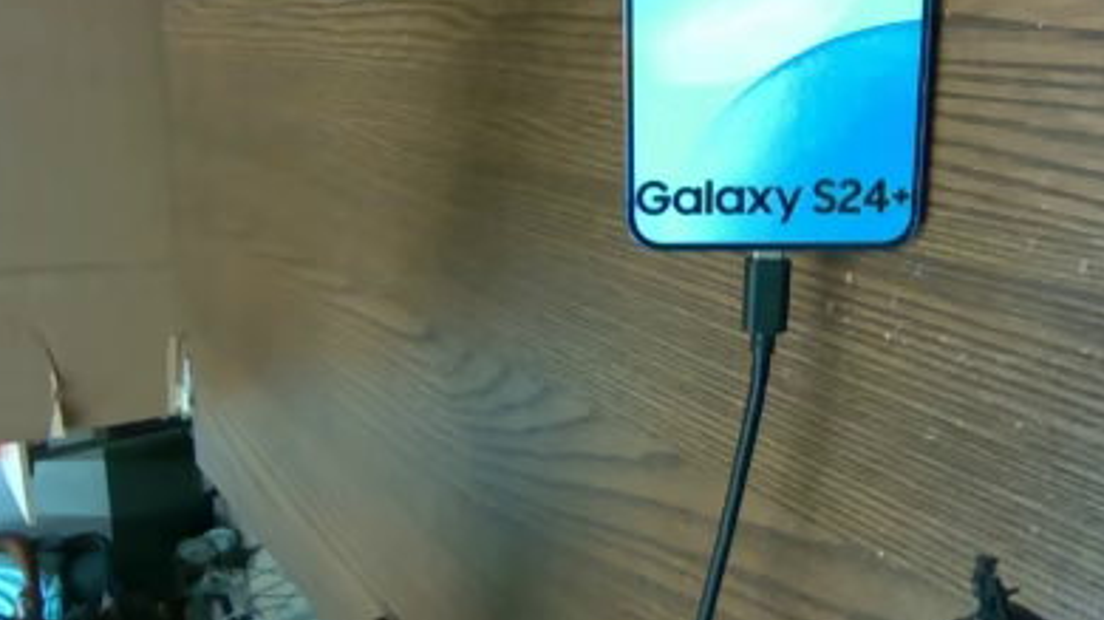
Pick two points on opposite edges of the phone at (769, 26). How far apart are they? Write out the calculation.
Real size: about 8.6 cm
Endpoints: (627, 26), (932, 26)
Size in the image = 932 - 627 = 305 px
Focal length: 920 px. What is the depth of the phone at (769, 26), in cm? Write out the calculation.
Depth = focal length * real size / size in the image = 920 * 8.6 / 305 = 25.9 cm
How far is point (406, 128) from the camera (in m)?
0.456
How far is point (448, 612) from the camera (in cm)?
49.0
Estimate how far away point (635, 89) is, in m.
0.274
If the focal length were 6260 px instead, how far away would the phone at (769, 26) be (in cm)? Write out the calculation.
Depth = focal length * real size / size in the image = 6260 * 8.6 / 305 = 176.5 cm
